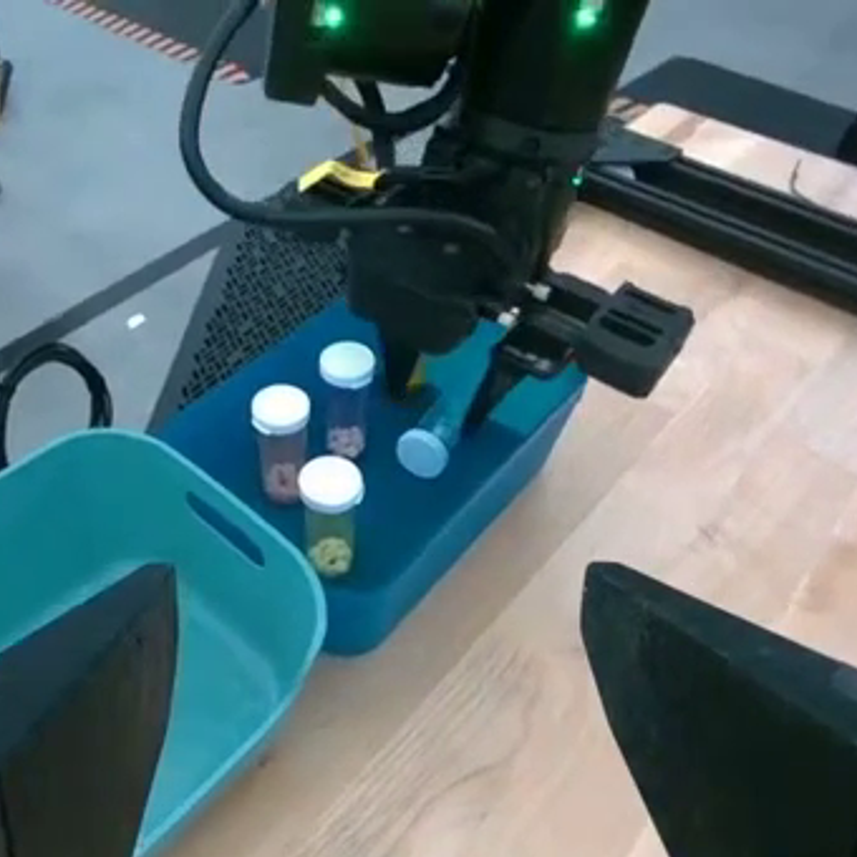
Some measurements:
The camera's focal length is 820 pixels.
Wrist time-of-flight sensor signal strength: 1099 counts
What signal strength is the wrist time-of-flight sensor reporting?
It is reporting 1099 counts.
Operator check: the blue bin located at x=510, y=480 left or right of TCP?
Right
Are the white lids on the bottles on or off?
On
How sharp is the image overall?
Slightly soft and blurry
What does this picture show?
A black robot arm reaches into a blue container of white-capped bottles on a wooden table, beside an empty teal bin.
